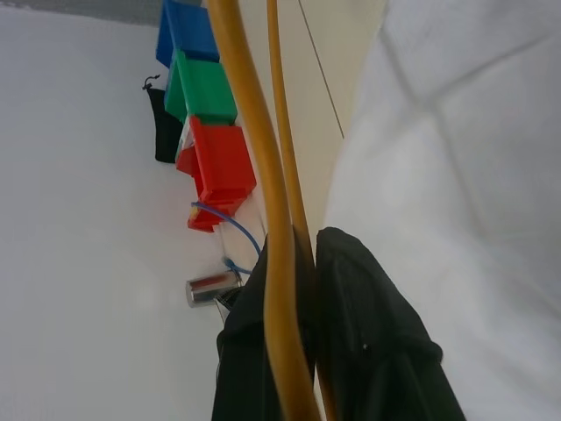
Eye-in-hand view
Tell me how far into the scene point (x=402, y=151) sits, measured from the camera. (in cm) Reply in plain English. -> Point (x=402, y=151) lies at roughly 21.7 centimetres from the camera.
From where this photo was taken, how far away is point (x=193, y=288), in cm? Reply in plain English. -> The depth of point (x=193, y=288) is 54.8 centimetres.
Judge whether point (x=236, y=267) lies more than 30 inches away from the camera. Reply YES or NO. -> NO.
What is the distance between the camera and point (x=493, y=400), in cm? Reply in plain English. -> Point (x=493, y=400) appears at a camera distance of 17.7 centimetres.
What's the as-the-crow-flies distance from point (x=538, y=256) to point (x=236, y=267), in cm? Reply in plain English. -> The segment joining point (x=538, y=256) and point (x=236, y=267) has a length of 48.2 centimetres.
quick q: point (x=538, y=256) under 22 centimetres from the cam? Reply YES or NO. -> YES.
